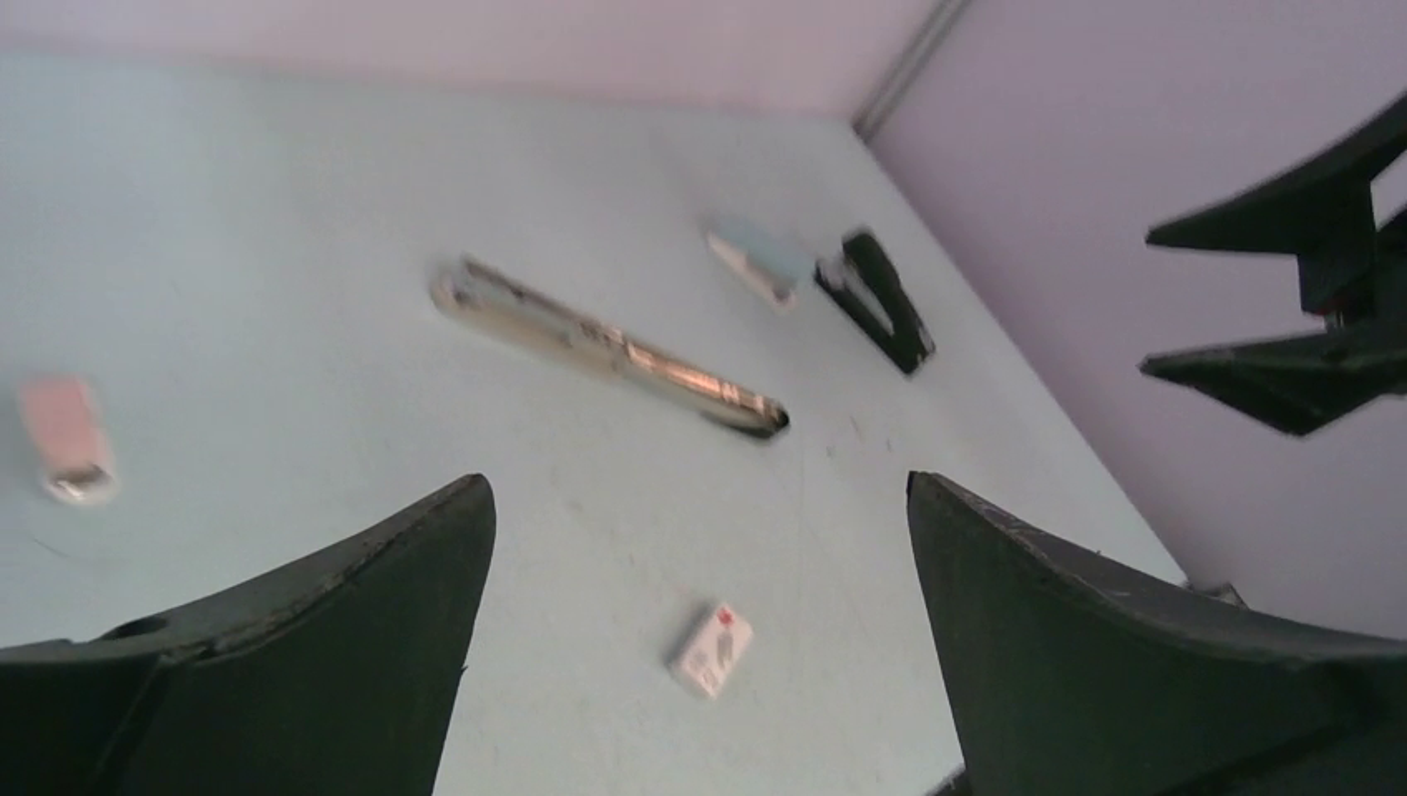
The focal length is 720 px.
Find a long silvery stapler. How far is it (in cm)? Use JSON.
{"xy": [606, 349], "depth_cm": 53.7}
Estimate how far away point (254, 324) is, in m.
0.453
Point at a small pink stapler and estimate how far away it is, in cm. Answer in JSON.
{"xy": [67, 435], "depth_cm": 34.2}
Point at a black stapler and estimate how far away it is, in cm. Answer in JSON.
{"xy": [880, 299], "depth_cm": 70.9}
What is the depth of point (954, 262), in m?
0.935
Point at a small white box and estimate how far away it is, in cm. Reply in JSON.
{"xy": [710, 649], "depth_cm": 44.8}
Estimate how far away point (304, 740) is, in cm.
7.8
